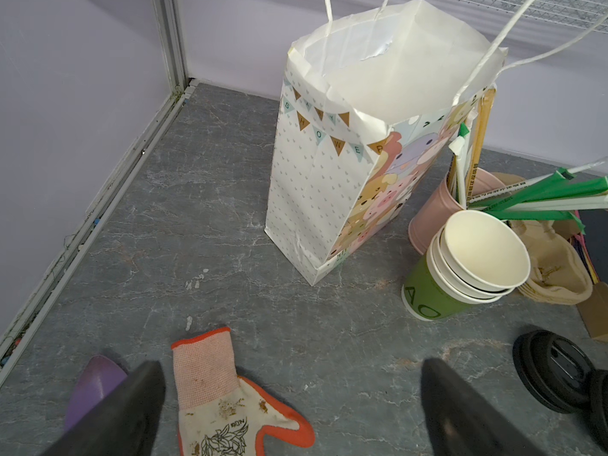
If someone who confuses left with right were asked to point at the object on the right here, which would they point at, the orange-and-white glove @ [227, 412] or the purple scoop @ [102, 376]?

the purple scoop

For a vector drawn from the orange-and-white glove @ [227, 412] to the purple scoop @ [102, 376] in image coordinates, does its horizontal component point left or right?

left

